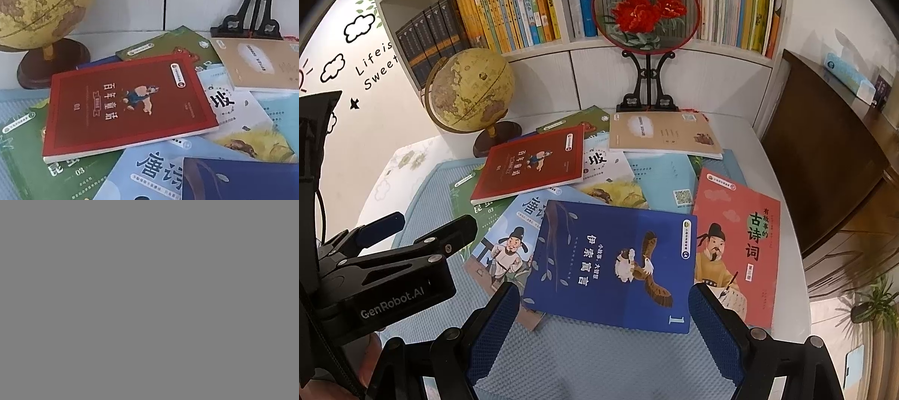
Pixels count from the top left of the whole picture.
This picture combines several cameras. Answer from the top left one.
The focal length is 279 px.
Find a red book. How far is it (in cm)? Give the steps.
Position in the image: (122, 107)
Edges: (46, 120), (202, 88)
Size in the image = sqrt((202 - 46)^2 + (120 - 88)^2) = 159 px
Actual size: about 22.8 cm
Distance from the camera = focal length * actual size / size in the image = 279 * 22.8 / 159 = 40.0 cm
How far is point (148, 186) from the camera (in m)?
0.321
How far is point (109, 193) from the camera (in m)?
0.313
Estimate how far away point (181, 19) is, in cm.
51.9
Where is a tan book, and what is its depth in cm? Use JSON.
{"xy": [276, 66], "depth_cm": 44.5}
